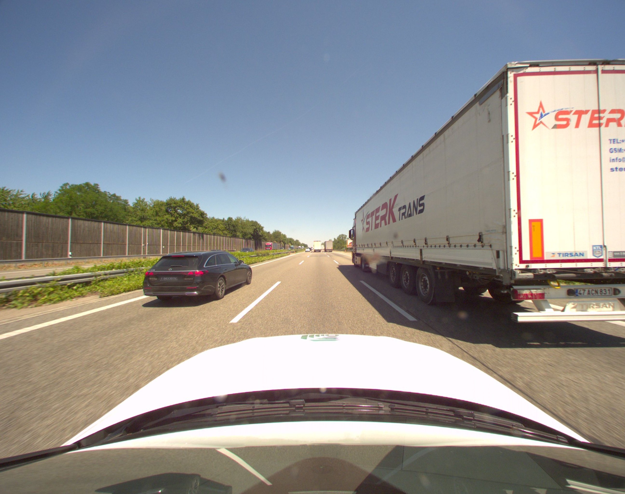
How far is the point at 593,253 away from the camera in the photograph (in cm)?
264

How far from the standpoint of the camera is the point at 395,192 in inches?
313

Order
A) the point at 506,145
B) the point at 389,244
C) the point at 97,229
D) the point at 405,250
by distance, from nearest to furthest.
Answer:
1. the point at 506,145
2. the point at 405,250
3. the point at 389,244
4. the point at 97,229

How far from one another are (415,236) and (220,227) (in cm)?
7318

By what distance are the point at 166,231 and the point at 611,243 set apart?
50.7m

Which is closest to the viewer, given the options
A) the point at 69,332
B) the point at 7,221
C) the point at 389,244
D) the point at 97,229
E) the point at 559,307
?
the point at 69,332

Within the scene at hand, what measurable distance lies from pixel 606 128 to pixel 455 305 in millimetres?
3448

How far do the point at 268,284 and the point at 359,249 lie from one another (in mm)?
7606

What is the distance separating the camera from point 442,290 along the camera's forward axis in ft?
17.5

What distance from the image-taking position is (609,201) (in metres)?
2.26

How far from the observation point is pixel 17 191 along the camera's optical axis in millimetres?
41979

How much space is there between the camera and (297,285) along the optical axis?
30.9 ft

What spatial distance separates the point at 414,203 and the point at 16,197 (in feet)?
218

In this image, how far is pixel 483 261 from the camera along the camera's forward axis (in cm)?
386

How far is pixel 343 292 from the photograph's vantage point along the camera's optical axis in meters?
7.88

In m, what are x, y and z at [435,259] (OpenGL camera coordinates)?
(2.78, -0.32, -5.48)

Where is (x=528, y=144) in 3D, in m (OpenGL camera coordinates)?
(2.67, 1.26, -2.95)

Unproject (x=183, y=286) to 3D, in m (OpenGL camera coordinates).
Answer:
(-3.05, -0.93, -5.35)

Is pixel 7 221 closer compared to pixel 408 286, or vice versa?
pixel 408 286

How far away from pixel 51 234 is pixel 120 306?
3269 cm

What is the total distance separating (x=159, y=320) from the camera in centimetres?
504

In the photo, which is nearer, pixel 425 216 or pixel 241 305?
pixel 425 216

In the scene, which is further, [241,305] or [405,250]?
[405,250]
